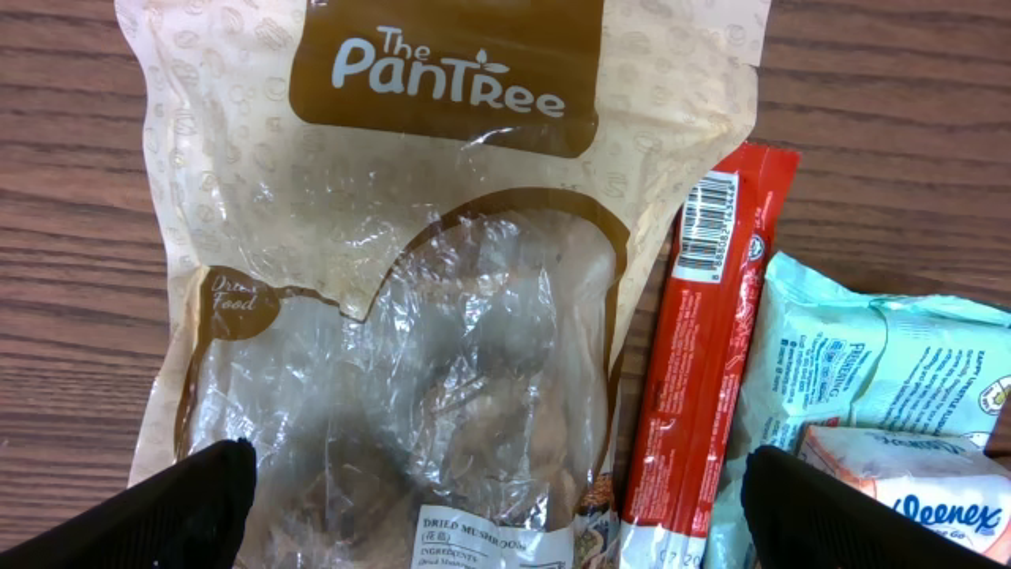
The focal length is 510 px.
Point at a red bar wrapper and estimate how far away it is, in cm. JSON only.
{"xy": [732, 207], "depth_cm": 14.8}
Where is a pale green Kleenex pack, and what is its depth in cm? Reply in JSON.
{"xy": [864, 361], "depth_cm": 14.3}
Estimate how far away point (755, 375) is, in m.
0.155
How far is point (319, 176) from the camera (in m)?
0.120
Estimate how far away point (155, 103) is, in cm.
12.5
